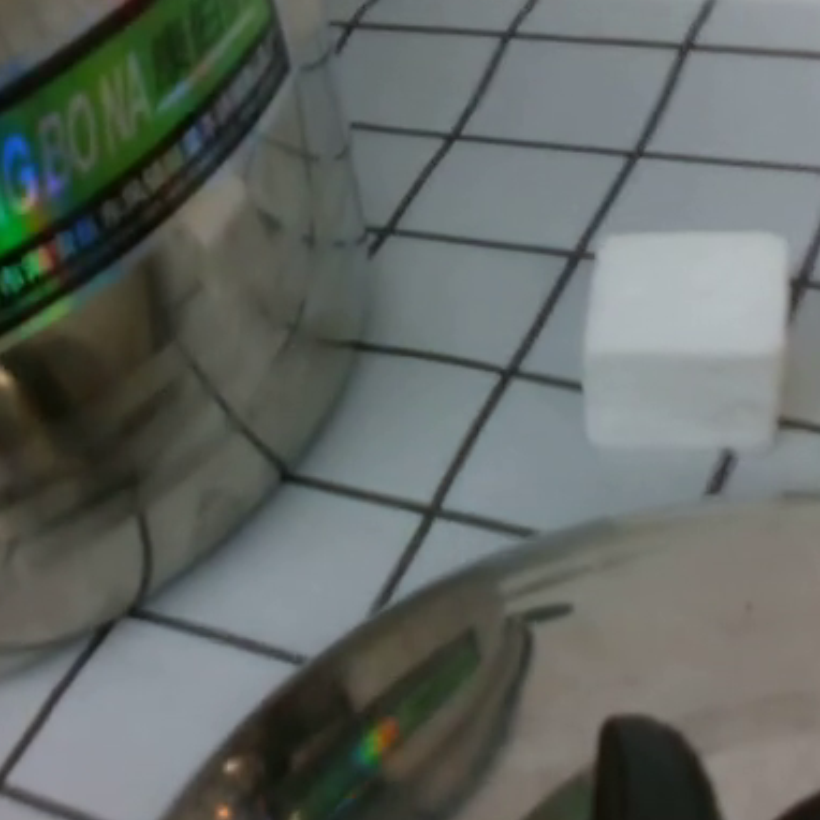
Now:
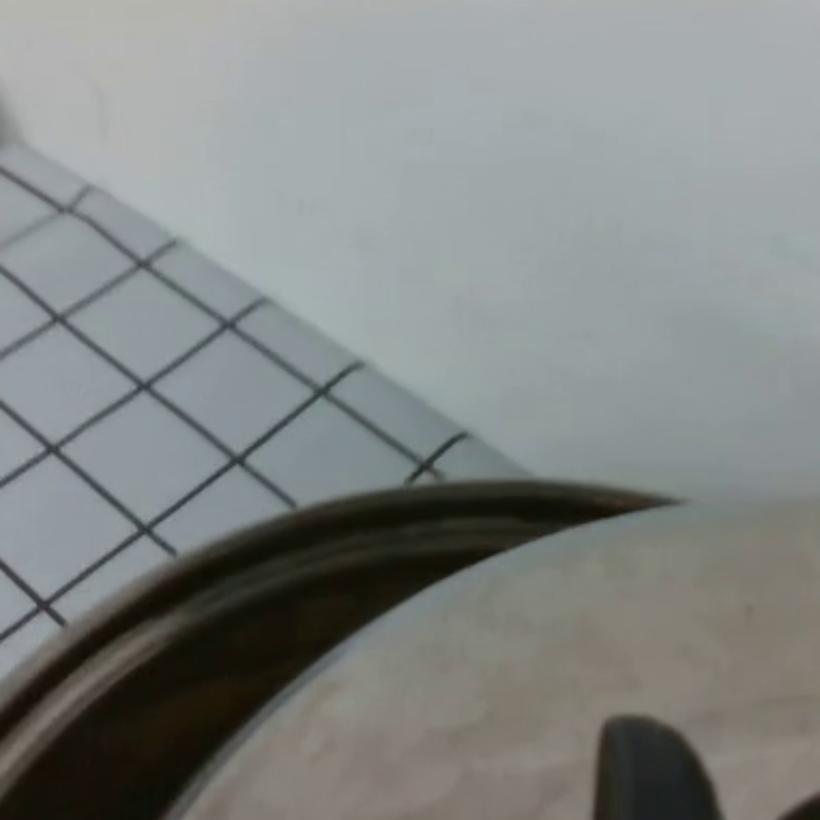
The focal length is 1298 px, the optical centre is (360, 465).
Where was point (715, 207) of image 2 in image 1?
out of view
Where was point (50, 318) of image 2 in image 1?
out of view
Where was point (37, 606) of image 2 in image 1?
out of view
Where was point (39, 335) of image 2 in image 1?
out of view
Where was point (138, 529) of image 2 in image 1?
out of view
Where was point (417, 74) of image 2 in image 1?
out of view
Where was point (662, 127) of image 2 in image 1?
out of view
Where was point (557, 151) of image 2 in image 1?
out of view
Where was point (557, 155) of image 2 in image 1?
out of view
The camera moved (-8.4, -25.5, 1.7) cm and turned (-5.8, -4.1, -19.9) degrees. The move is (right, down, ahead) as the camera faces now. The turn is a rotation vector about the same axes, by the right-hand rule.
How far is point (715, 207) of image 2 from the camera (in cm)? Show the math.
Match in image 1: out of view, so can't triangulate
Depth by eye ≈ 33.0 cm
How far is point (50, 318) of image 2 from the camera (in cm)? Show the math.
Match in image 1: out of view, so can't triangulate
Depth by eye ≈ 49.2 cm
